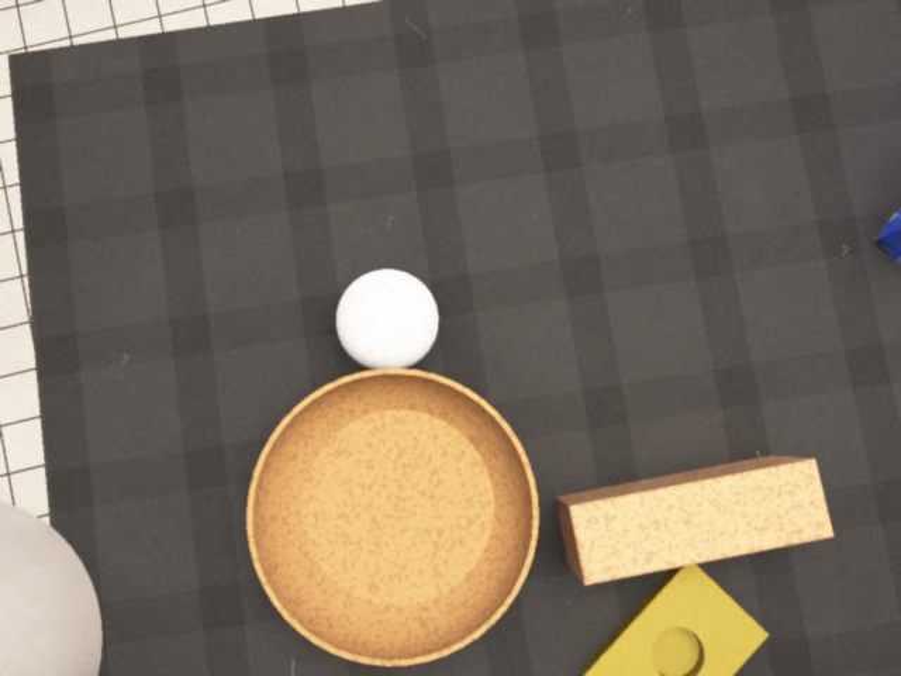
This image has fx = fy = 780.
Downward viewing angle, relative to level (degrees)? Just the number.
83
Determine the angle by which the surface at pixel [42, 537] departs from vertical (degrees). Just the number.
0
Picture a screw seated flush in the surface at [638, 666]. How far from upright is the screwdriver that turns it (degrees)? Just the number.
0
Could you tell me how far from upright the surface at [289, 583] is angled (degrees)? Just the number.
22
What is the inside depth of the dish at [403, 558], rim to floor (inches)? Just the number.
1
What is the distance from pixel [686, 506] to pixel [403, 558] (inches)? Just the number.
4
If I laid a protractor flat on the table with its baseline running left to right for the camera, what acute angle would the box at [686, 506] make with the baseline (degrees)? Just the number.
11
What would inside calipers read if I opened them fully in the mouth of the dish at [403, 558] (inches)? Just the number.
4
